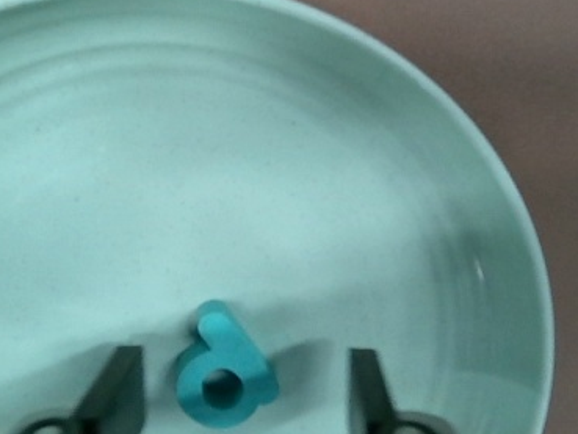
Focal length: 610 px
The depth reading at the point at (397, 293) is 17 centimeters.
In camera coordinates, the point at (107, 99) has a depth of 14 centimeters.
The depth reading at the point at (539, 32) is 16 centimeters.
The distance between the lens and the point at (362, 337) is 17 centimeters.
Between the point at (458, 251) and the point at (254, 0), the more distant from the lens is the point at (458, 251).
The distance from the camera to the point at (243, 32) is 13 centimeters.
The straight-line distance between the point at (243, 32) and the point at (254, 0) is 1 centimeter.
